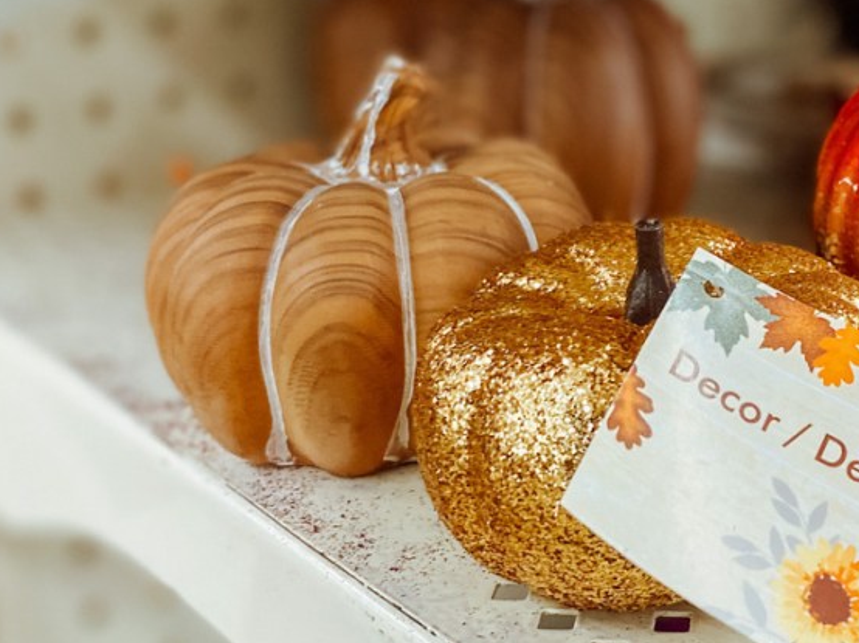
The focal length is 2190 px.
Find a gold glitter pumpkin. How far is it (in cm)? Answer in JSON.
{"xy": [563, 391], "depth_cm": 47.3}
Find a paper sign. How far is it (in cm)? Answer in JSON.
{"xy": [790, 473], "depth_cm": 46.1}
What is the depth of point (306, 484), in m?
0.550
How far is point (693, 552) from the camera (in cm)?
45.8
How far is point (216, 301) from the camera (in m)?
0.538
